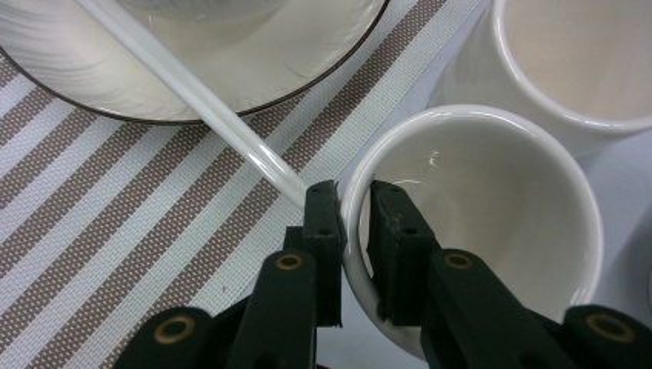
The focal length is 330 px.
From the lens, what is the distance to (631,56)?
0.114 metres

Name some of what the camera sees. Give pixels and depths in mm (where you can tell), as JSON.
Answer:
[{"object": "white chopstick", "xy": [191, 93], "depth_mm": 115}, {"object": "plate", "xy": [254, 69], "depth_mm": 155}, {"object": "cup", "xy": [492, 200]}]

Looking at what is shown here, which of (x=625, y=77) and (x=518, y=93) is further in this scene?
(x=625, y=77)

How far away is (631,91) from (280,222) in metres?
0.138

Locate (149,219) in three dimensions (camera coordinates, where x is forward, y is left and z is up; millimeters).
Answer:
(147, 78, -15)

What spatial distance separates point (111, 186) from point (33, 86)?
0.065 m

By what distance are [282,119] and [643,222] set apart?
0.177 m

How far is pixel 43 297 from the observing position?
0.456 ft

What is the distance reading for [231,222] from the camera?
0.487ft

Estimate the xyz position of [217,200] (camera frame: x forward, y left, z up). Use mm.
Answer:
(150, 49, -7)

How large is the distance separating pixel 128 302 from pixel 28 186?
7.0cm

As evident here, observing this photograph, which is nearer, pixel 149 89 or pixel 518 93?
pixel 518 93

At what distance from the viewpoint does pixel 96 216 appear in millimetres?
147

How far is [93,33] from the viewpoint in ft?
0.512

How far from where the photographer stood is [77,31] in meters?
0.154

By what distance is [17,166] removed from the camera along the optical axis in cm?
15.0

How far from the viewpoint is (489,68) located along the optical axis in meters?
0.100

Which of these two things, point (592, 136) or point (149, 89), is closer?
point (592, 136)
